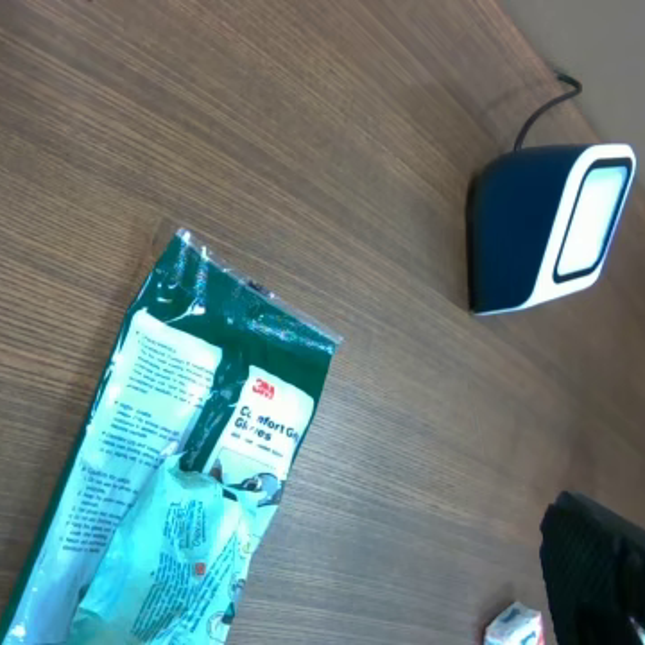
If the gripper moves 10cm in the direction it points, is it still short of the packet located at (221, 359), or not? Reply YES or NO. YES
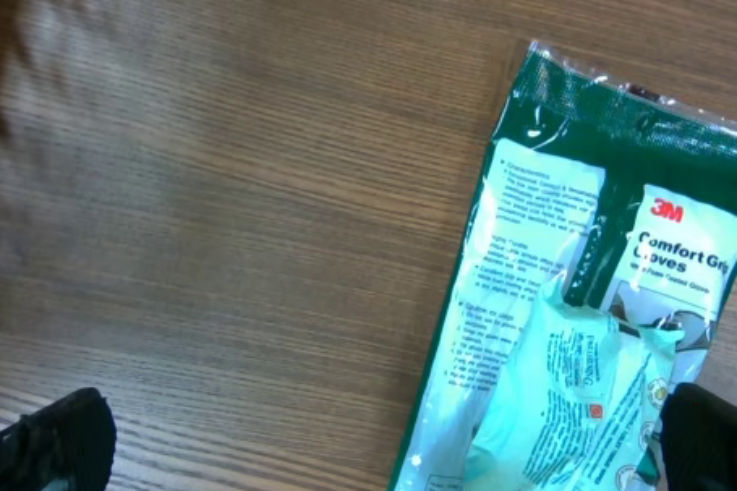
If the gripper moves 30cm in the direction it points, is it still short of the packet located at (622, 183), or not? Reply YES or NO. NO
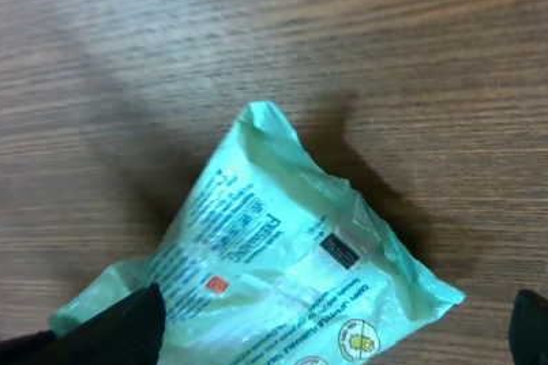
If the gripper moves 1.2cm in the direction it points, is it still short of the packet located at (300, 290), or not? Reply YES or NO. YES
